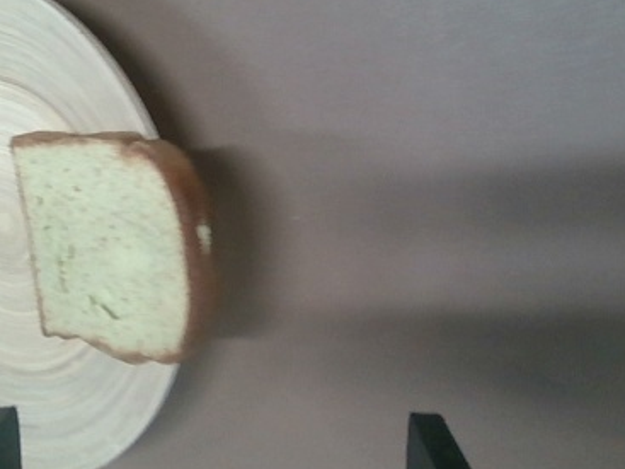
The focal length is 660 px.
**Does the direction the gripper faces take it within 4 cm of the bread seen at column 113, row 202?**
No

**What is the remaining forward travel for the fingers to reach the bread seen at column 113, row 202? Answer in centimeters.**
That'd be 14.9 cm.

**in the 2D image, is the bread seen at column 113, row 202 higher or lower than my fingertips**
In the 2D image, the bread seen at column 113, row 202 appears higher than the fingertips.

